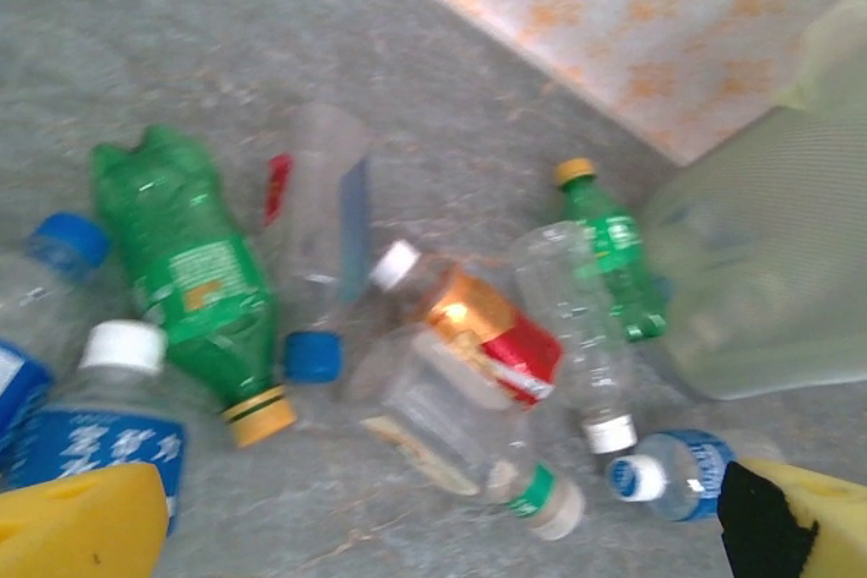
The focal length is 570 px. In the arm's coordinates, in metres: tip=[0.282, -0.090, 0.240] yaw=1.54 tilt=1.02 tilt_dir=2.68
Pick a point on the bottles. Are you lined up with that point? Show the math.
Bottles: at (192, 272)
Going straight down, the gripper lands at: (174, 527)
Offset right in the image ≈ -0.020 m, ignoring height (the point only appears right of the landing spot because of the viewpoint)
Offset up in the image ≈ 0.106 m
Image right, in the arm's axes = (cos(yaw), sin(yaw)) = (cos(1.54), sin(1.54)) = (0.031, 1.000)
Image up, in the arm's axes = (-sin(yaw), cos(yaw)) = (-1.000, 0.031)
Move = offset right × image right + offset up × image up = -0.020 × (0.031, 1.000) + 0.106 × (-1.000, 0.031) = (-0.107, -0.017) m
Target = tip + move = (0.282, -0.090) + (-0.107, -0.017) = (0.175, -0.107) m
Distance to move = √((-0.107)² + (-0.017)²) = 0.108 m
Lined up (within 0.02 m)? 0.108 ≥ 0.02, so no
